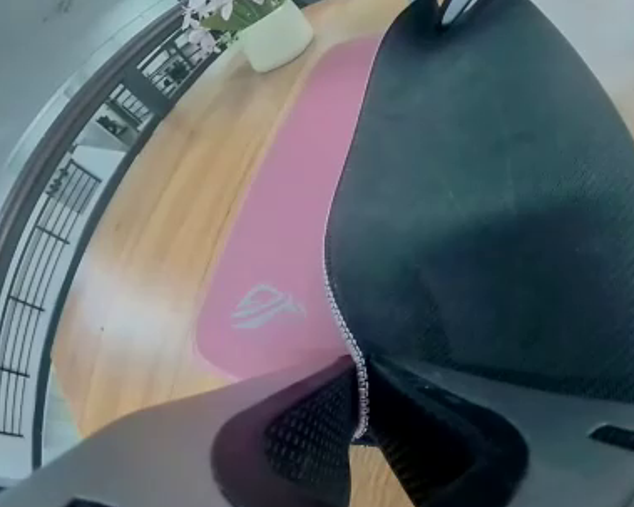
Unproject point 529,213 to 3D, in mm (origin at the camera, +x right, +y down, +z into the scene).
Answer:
(108, -19, 101)

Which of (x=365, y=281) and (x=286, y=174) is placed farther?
(x=286, y=174)

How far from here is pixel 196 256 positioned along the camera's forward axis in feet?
0.726

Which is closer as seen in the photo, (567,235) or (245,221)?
(567,235)

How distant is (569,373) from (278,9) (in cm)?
51.0

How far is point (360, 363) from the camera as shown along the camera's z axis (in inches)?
3.95

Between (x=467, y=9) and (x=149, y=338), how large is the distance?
0.452 meters

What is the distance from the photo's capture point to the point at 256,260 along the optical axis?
0.180m

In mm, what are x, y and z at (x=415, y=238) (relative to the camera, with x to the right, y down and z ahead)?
(51, -7, 123)

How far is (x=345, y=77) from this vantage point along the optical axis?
0.232 meters

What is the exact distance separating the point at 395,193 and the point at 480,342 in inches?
3.56

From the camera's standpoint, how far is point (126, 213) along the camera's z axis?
388 millimetres

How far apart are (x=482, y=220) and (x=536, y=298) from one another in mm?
48

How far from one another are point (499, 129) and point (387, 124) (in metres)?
0.074

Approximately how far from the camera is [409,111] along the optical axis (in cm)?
15.1

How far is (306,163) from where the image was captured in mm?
198

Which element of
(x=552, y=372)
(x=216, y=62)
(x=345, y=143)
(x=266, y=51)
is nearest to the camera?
(x=552, y=372)

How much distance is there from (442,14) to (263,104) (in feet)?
0.771

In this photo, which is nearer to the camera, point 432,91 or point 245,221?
point 432,91

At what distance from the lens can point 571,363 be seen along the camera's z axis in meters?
0.077

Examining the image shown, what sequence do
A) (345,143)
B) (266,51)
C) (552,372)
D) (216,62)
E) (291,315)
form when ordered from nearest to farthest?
(552,372) < (291,315) < (345,143) < (266,51) < (216,62)

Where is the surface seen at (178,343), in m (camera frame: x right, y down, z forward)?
(-0.112, 0.073, 0.191)

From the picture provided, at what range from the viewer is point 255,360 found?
149mm
